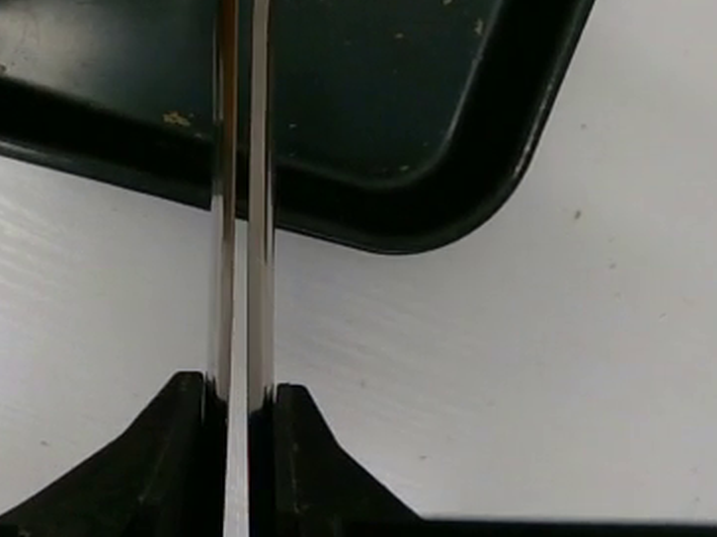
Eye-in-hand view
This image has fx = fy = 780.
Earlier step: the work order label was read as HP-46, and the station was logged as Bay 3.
Operator: Tell me the distance from the viewpoint to pixel x=285, y=20. [inches] Digits only.
Robot: 8.6
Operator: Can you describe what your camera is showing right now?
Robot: I see my two thin metal gripper fingers reaching over part of a dark tray with a few crumbs on it, resting on a pale surface.
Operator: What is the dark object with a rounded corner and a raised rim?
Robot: A tray
Operator: I'd like to know the distance between pixel x=285, y=20 and the black tray @ x=488, y=182. [inches] Digits only.
Robot: 2.9
Operator: Depth of the black tray @ x=488, y=182 from the viewer? [inches] Digits only.
Robot: 9.1
Operator: Where along the depth axis is pixel x=411, y=399, counting from the camera? [inches] Digits only.
Robot: 10.5
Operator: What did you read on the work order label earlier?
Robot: HP-46
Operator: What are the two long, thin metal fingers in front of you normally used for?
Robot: Gripping and picking up objects
